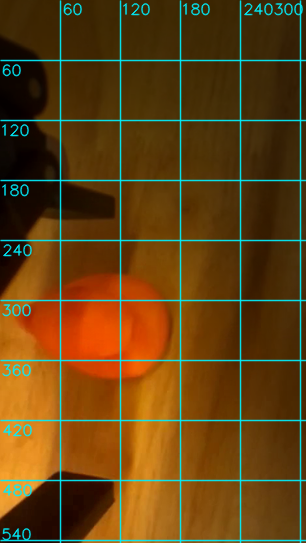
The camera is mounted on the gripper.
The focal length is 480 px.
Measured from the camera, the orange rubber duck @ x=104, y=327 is 15.6cm away.
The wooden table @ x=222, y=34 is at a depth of 18.0cm.
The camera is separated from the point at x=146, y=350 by 16.0cm.
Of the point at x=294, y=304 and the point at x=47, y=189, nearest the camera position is the point at x=47, y=189.
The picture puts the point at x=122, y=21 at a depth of 19.7cm.
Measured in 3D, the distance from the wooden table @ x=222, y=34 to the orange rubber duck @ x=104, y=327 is 11.9cm.
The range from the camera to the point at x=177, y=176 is 17.8cm.
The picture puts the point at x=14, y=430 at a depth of 18.7cm.
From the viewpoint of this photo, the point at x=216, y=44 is 18.0cm away.
